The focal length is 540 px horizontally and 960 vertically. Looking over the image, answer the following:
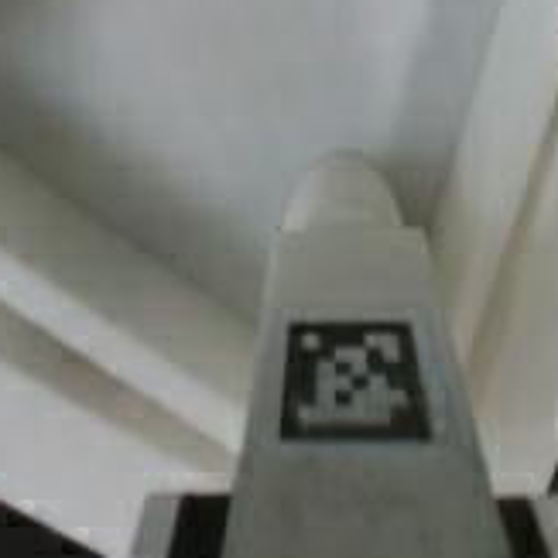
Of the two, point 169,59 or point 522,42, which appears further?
point 169,59

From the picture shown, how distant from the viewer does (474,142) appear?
12.1 cm

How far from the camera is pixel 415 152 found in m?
0.132

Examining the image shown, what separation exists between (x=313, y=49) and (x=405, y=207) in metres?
0.032

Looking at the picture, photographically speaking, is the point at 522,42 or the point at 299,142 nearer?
the point at 522,42

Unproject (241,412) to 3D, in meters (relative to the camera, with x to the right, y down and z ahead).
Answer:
(-0.008, 0.017, 0.121)

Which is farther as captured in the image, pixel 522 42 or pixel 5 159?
pixel 5 159

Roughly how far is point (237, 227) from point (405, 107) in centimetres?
4.5

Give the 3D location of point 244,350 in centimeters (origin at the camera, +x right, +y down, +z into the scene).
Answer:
(-0.8, 1.0, 13.4)

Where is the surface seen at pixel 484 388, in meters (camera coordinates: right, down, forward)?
(0.046, 0.014, 0.119)

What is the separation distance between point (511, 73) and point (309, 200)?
0.150 feet

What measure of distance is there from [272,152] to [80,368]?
52 mm

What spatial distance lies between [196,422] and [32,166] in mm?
55

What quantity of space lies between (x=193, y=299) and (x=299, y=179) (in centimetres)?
3.1

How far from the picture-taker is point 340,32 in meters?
0.126

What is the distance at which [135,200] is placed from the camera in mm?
136

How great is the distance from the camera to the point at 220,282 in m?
0.140

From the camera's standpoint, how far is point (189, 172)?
134 mm

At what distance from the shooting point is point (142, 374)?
11.9 cm

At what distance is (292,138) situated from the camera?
0.433 ft

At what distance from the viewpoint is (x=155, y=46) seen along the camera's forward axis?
12.8cm
